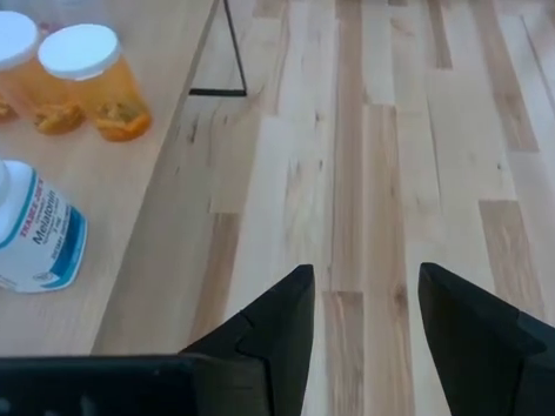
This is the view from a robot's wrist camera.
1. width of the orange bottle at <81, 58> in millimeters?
around 39 millimetres
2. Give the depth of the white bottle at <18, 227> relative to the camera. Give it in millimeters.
around 177 millimetres
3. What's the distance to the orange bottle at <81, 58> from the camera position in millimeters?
around 225 millimetres
